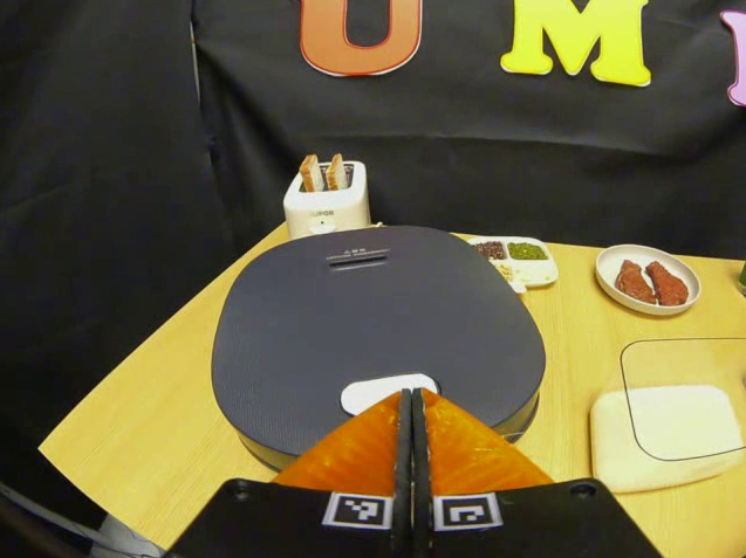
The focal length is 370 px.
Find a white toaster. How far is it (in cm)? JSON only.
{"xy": [321, 211], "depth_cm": 49.8}
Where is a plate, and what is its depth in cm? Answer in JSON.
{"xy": [623, 252], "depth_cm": 60.9}
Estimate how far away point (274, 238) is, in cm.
69.7
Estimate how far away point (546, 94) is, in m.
0.67
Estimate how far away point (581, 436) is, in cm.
28.5
